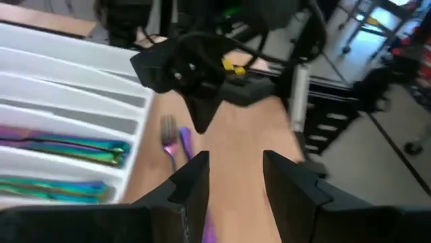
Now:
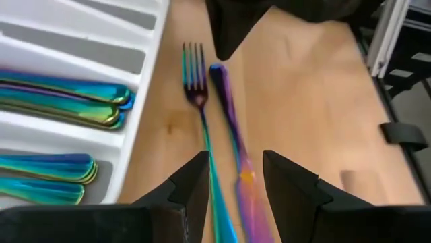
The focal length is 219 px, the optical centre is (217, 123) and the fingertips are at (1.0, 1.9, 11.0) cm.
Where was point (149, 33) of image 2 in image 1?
[140, 109]
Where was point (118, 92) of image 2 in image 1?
[120, 145]
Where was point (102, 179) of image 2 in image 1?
[109, 196]
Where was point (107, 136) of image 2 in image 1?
[113, 170]
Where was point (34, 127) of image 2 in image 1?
[67, 163]
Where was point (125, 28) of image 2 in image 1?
[124, 107]
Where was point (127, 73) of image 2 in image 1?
[126, 134]
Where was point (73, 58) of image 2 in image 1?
[92, 125]
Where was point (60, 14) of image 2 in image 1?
[85, 100]
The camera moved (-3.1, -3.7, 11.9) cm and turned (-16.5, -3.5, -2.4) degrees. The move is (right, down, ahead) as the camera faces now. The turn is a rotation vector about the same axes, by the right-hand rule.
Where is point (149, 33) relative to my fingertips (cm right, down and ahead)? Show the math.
Same point in image 1: (140, 109)
Lens distortion: small
Corrected for the turn = (140, 109) rotated by (16.5, 3.5, 2.4) degrees = (152, 40)
Disparity in y = 40 − 33 = 7 px, too small to triangulate
Depth by eye ≈ 22.3 cm
Right of the camera ≈ -7.0 cm
Down from the camera ≈ -9.3 cm
Offset = (right, down, depth) − fingertips = (-7.0, -9.3, 22.3) − (1.0, 1.9, 11.0) = (-8.0, -11.2, 11.3) cm
Between the fingers? no
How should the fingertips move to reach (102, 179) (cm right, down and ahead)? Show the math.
Same point in image 1: (109, 196)
Lens distortion: small
Corrected for the turn = (109, 196) rotated by (16.5, 3.5, 2.4) degrees = (128, 125)
Disparity in y = 125 − 179 = -54 px
Pixels from centre = 125 − 123 = 2 px
Depth = (focal length × move down − pixels from centre × move ahead) ÷ disparity = (219 × (-3.7) − 2 × 11.9) ÷ (-54) = (-810.3 − 23.8) ÷ (-54) = -834.1 ÷ (-54) = 15.4 cm
Right of the camera = (x − centre x) × depth ÷ focal length = (102 − 217) × 15.4 ÷ 219 = -8.1 cm
Down from the camera = (y − centre y) × depth ÷ focal length = (179 − 123) × 15.4 ÷ 219 = 3.9 cm
Offset = (right, down, depth) − fingertips = (-8.1, 3.9, 15.4) − (1.0, 1.9, 11.0) = (-9.1, 2.0, 4.4) cm
Between the fingers? no
